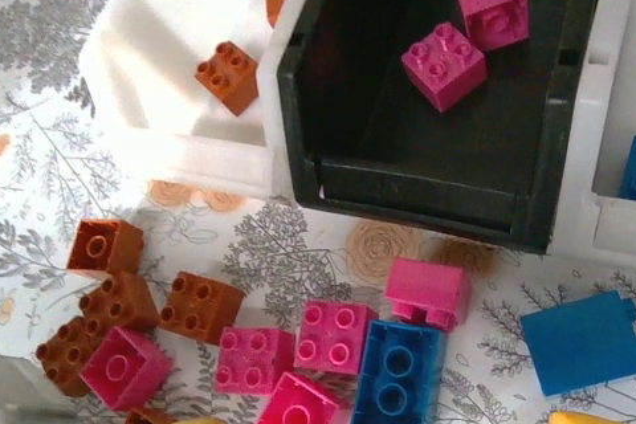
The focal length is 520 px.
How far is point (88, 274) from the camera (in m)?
0.302
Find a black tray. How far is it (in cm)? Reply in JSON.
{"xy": [350, 126], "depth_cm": 26.6}
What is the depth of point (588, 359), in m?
0.192
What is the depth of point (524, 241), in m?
0.212
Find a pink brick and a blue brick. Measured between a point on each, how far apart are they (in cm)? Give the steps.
Pink brick: at (298, 420), depth ≈ 22.9 cm
Blue brick: at (399, 380), depth ≈ 22.5 cm
Gap in the image plane ≈ 4.8 cm
Depth gap = 22.9 - 22.5 = 0.4 cm
Distance = √(gap in the image plane² + depth gap²) = √(4.8² + 0.4²) = 4.8 cm
